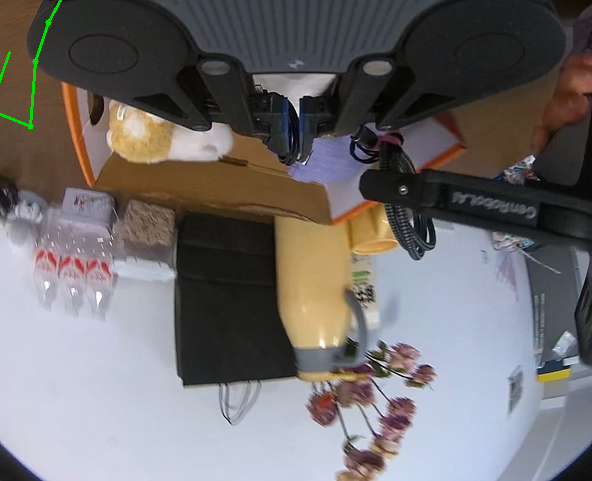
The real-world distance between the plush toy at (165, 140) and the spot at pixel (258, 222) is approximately 0.36 m.
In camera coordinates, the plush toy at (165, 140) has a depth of 0.22 m.
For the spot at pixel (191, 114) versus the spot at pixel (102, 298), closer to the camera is the spot at pixel (191, 114).
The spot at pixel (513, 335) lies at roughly 1.32 m from the camera.
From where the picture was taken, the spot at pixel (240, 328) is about 0.49 m away.
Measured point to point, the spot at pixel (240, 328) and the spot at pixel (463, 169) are 0.49 m apart.
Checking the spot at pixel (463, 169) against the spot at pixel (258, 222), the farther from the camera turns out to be the spot at pixel (258, 222).
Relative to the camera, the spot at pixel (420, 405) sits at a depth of 0.75 m.
